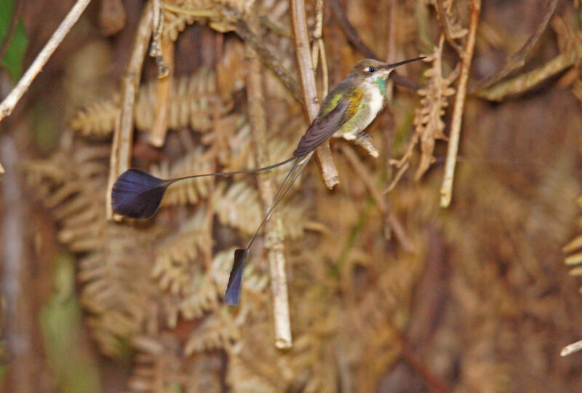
Is the hummingbird or point [3, 188] the nearer one?
1. point [3, 188] 2. the hummingbird
2
How far is the thin twig at pixel [267, 199] located from the hummingbird at pixel [327, 124]?
1. 9cm 2. 5cm
1
Give me the range from the camera to the thin twig at pixel [267, 199].
1. 21cm 2. 43cm
2
